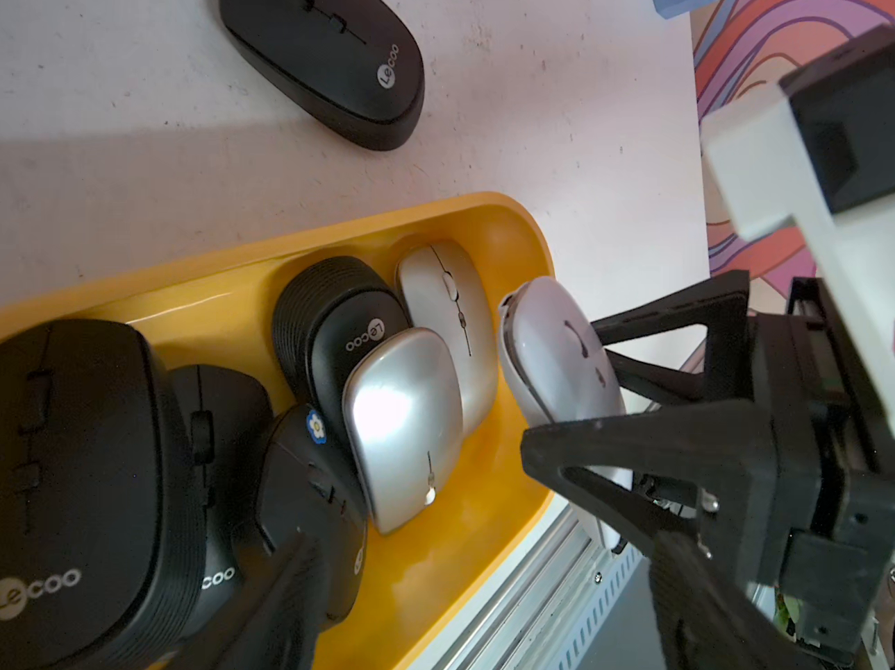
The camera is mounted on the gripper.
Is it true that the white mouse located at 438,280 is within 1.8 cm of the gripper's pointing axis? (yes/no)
No.
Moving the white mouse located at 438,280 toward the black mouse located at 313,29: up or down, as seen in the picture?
Up.
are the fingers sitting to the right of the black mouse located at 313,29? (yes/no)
Yes.
